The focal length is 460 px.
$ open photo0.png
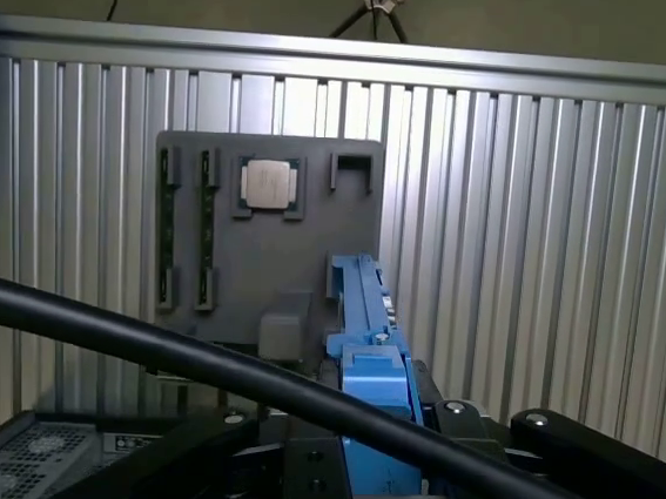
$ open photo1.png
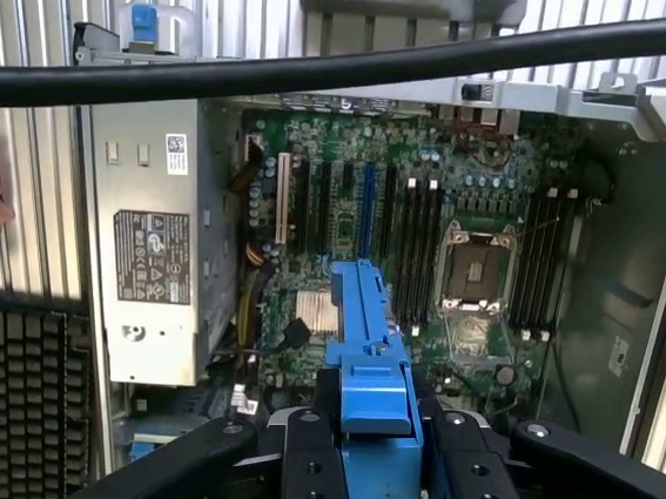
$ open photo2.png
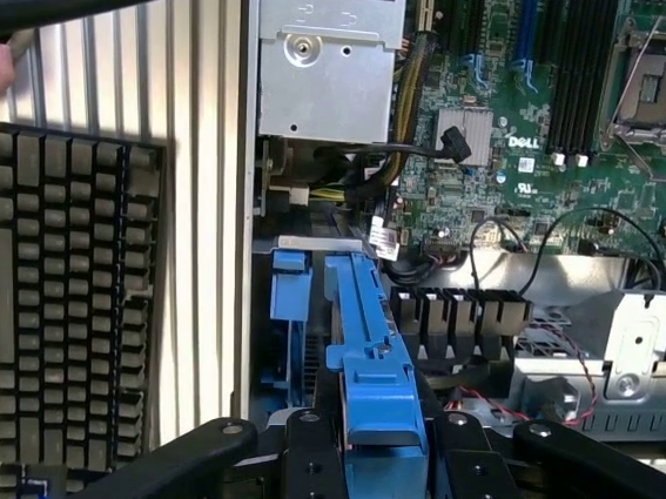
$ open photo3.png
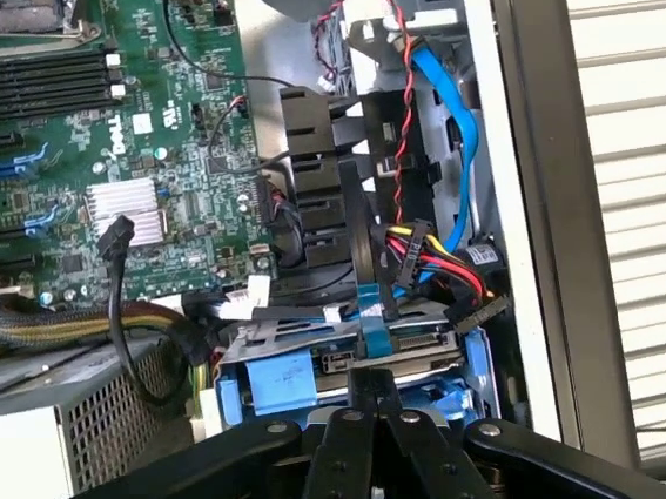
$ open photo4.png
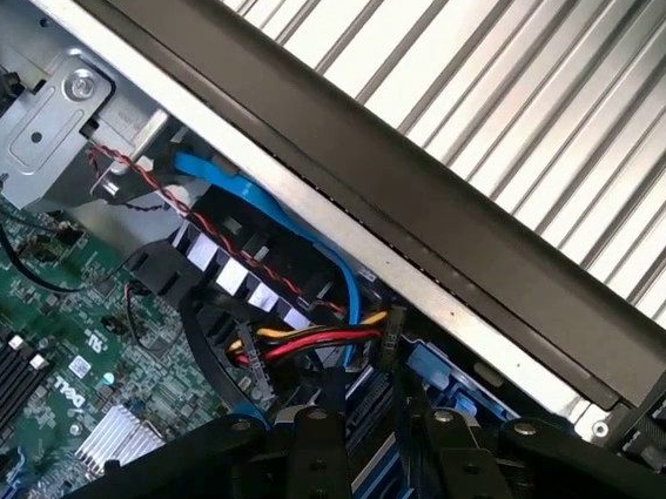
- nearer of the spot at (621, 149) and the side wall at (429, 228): The side wall at (429, 228).
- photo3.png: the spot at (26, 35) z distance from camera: 31.0 cm.
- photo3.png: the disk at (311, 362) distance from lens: 19.4 cm.
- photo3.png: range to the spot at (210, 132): 32.5 cm.
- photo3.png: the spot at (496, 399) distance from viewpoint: 19.8 cm.
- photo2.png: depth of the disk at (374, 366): 12.7 cm.
